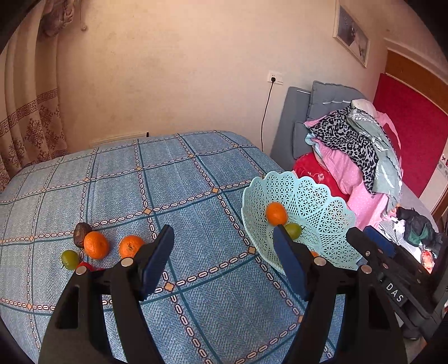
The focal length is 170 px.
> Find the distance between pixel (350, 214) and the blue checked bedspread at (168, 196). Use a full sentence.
Going straight from pixel (350, 214) to the blue checked bedspread at (168, 196) covers 337 millimeters.
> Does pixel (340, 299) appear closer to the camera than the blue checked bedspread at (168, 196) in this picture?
yes
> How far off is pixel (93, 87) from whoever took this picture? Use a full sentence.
From the viewpoint of this photo, pixel (93, 87) is 671 millimeters away.
